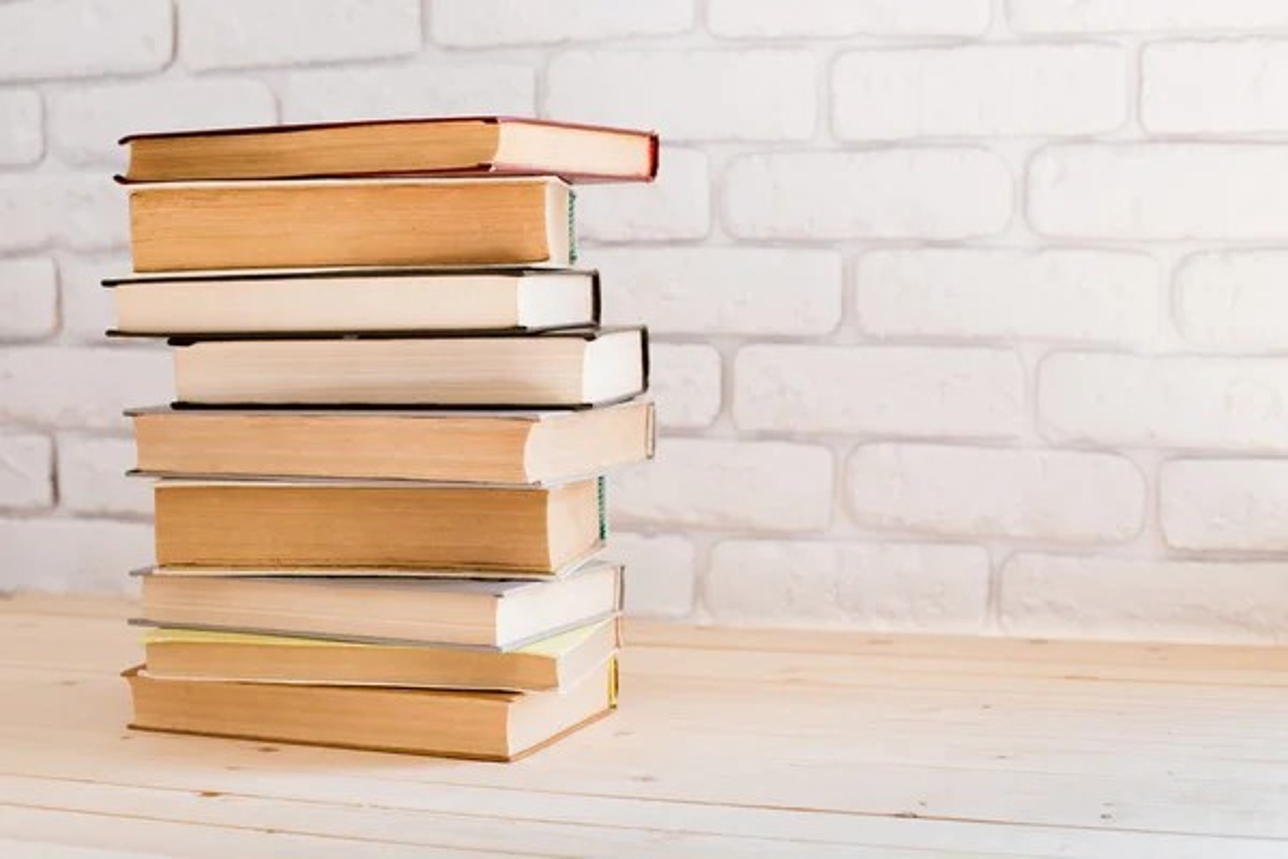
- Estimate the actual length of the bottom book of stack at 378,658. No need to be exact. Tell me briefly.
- I'd put the bottom book of stack at 378,658 at 0.2 m.
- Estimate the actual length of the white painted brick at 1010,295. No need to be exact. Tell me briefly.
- I'd put the white painted brick at 1010,295 at 0.2 m.
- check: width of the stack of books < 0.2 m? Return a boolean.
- false
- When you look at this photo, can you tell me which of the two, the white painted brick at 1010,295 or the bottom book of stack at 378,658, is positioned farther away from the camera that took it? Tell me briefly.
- That's the white painted brick.
